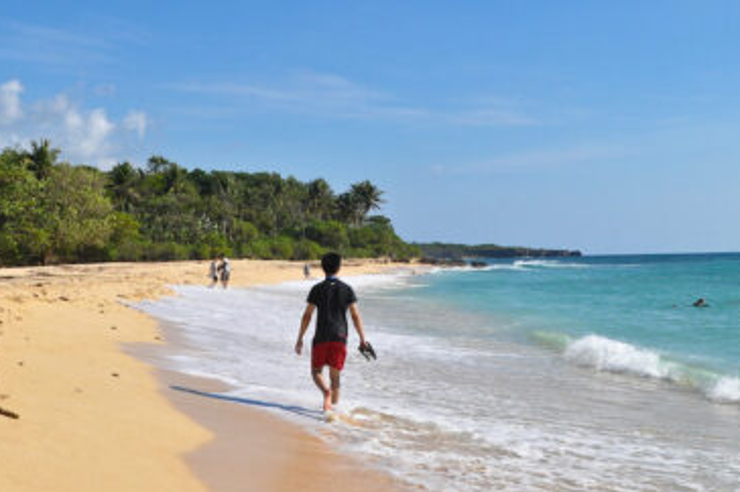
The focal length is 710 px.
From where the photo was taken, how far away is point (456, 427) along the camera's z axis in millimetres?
7936

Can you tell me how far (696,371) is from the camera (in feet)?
46.1

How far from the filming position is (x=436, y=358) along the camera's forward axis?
14125 millimetres

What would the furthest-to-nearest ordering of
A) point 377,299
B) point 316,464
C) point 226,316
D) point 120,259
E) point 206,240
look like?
point 206,240
point 120,259
point 377,299
point 226,316
point 316,464

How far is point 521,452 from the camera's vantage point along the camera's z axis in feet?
23.0

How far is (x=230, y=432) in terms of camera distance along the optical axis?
6860 millimetres

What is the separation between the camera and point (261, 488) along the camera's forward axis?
17.0 ft

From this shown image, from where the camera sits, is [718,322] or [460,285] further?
[460,285]

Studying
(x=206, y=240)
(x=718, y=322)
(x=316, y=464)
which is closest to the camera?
(x=316, y=464)

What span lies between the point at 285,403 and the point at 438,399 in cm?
222

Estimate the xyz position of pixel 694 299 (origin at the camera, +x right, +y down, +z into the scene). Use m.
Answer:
(17.20, 2.88, 39.07)

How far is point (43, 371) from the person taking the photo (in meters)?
7.74

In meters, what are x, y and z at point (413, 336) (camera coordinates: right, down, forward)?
(1.08, 2.33, 18.41)

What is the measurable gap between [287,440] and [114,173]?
7408 cm

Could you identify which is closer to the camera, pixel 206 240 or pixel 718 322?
pixel 718 322

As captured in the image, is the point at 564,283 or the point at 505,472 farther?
the point at 564,283

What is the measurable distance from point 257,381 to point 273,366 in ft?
5.33

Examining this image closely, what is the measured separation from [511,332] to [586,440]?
44.5 ft

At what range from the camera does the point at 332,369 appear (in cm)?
822

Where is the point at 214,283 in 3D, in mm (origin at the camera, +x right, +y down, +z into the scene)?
(-8534, 2066, 38165)

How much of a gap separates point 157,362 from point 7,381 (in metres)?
3.79

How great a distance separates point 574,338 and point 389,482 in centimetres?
1497

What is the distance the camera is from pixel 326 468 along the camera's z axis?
233 inches
